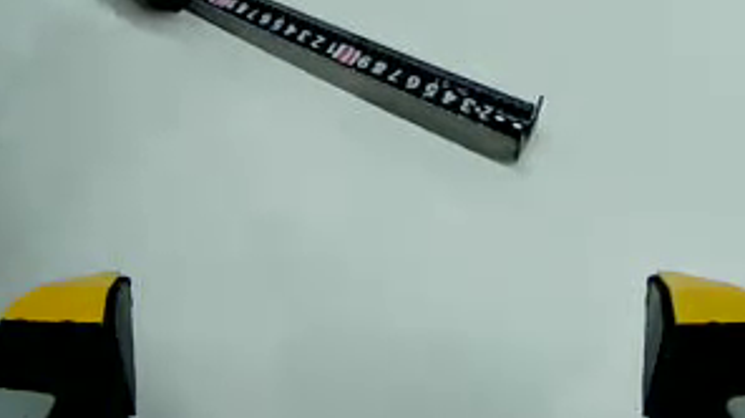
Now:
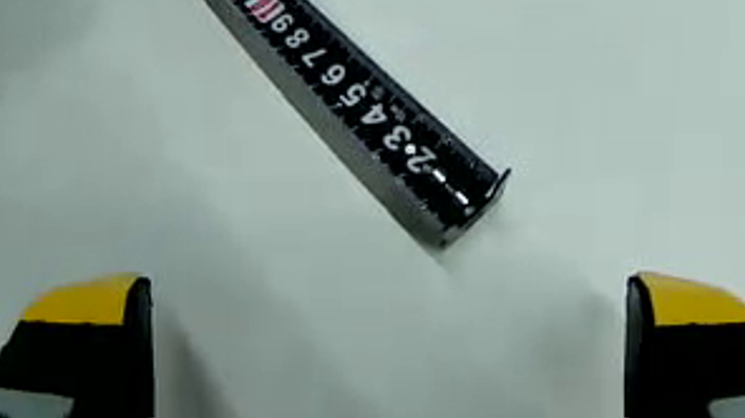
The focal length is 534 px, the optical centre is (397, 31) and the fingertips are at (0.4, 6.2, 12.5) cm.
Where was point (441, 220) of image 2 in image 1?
[513, 137]
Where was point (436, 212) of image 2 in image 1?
[503, 132]
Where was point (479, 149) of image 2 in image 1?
[520, 96]
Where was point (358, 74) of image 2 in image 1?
[430, 77]
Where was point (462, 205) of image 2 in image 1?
[517, 127]
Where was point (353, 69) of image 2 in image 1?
[427, 76]
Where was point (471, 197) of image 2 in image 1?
[523, 121]
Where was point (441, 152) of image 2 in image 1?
[497, 104]
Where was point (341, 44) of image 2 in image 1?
[411, 63]
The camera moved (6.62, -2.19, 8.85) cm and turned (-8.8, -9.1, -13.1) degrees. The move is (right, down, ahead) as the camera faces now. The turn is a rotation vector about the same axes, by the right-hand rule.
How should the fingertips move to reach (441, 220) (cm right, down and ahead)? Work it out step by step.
In image 1: (513, 137)
Lens distortion: small
With the camera's turn undone = (513, 137) rotated by (8.8, 9.1, 13.1) degrees = (583, 91)
Shift in x = 583 - 441 = 142 px
Pixels from centre = 583 - 397 = 186 px
Depth = (focal length × move right - pixels from centre × move ahead) / shift = (534 × 6.62 - 186 × 8.85) / 142 = (3535.08 - 1646.1) / 142 = 1888.98 / 142 = 13.3 cm
Right of the camera ≈ 1.1 cm
Down from the camera ≈ 4.9 cm
Offset = (right, down, depth) - fingertips = (1.1, 4.9, 13.3) - (0.4, 6.2, 12.5) = (0.7, -1.3, 0.8) cm
Is that point where the fingertips would close? maybe
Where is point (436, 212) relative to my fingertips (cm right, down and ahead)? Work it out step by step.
In image 1: (503, 132)
Lens distortion: small
With the camera's turn undone = (503, 132) rotated by (8.8, 9.1, 13.1) degrees = (574, 83)
Shift in x = 574 - 436 = 138 px
Pixels from centre = 574 - 397 = 177 px
Depth = (focal length × move right - pixels from centre × move ahead) / shift = (534 × 6.62 - 177 × 8.85) / 138 = (3535.08 - 1566.45) / 138 = 1968.63 / 138 = 14.3 cm
Right of the camera ≈ 1.1 cm
Down from the camera ≈ 5.1 cm
Offset = (right, down, depth) - fingertips = (1.1, 5.1, 14.3) - (0.4, 6.2, 12.5) = (0.7, -1.1, 1.8) cm
Is that point where the fingertips would close? no
